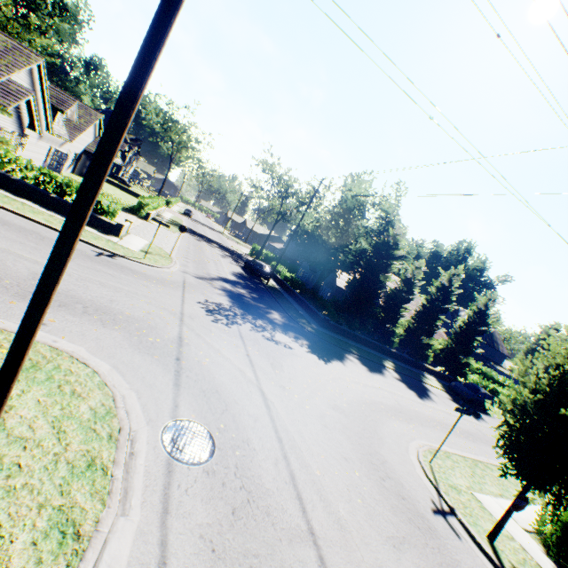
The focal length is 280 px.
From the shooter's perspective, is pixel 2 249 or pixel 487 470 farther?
pixel 487 470

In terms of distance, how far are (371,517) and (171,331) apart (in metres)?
7.53

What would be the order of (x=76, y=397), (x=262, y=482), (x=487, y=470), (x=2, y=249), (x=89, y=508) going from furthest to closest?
(x=487, y=470) → (x=2, y=249) → (x=262, y=482) → (x=76, y=397) → (x=89, y=508)

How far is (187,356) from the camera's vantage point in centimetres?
865

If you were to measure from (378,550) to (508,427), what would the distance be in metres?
5.03

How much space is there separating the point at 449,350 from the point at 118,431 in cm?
3370

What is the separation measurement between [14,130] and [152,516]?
84.9 ft

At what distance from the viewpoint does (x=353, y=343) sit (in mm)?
23453

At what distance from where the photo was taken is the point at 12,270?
27.0 feet

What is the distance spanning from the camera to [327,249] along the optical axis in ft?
91.5

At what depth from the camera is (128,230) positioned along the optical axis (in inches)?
755

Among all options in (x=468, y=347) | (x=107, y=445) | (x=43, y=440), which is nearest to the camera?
(x=43, y=440)

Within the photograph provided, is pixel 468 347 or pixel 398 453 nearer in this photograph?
pixel 398 453

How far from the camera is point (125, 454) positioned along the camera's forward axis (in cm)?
466

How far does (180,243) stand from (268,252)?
27.9 metres

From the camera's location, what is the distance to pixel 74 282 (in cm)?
936

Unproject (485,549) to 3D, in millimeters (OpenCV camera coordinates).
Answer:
(5068, 6672, 7129)

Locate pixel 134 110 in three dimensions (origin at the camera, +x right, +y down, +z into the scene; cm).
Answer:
(-176, -204, 334)

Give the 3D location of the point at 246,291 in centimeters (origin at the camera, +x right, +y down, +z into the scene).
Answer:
(-288, 58, 2169)

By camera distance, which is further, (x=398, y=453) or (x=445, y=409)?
(x=445, y=409)

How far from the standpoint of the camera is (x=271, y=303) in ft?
73.7

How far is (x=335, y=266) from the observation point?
27797mm

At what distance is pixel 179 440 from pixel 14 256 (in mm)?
8360
